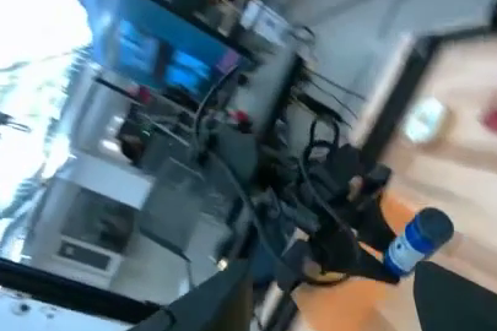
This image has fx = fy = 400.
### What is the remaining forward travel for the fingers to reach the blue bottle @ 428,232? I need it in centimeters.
21.3 centimeters

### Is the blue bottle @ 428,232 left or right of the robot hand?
right

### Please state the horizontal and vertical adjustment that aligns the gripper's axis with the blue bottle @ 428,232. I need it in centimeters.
10.0 centimeters to the right, 8.1 centimeters down

